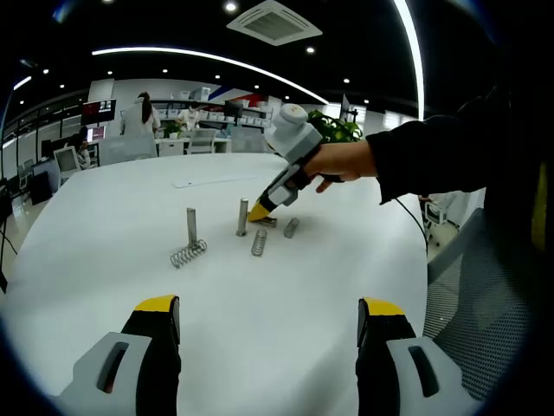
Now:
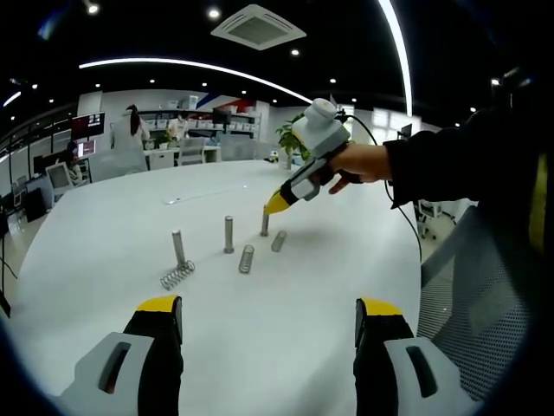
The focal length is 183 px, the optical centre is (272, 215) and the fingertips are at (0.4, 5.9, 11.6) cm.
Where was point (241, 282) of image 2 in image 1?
[252, 265]
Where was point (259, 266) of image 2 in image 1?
[271, 251]
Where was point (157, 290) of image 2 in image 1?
[165, 270]
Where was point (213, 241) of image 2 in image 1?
[225, 223]
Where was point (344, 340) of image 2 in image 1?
[345, 336]
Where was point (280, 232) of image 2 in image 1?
[293, 219]
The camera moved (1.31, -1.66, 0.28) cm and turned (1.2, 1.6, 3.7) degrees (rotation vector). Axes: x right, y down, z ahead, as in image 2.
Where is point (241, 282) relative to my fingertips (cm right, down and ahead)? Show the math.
In image 1: (252, 265)
Lens distortion: too large to triangulate
Depth ≈ 22.1 cm
Right of the camera ≈ -4.0 cm
Down from the camera ≈ 8.5 cm
Offset = (right, down, depth) − fingertips = (-4.0, 8.5, 22.1) − (0.4, 5.9, 11.6) = (-4.4, 2.6, 10.5) cm
Between the fingers? no
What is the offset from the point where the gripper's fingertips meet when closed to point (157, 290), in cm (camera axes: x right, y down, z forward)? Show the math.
In image 1: (165, 270)
Lens distortion: too large to triangulate
Depth ≈ 17.8 cm
Right of the camera ≈ -14.1 cm
Down from the camera ≈ 9.2 cm
Offset = (right, down, depth) − fingertips = (-14.1, 9.2, 17.8) − (0.4, 5.9, 11.6) = (-14.5, 3.3, 6.2) cm
Between the fingers? no
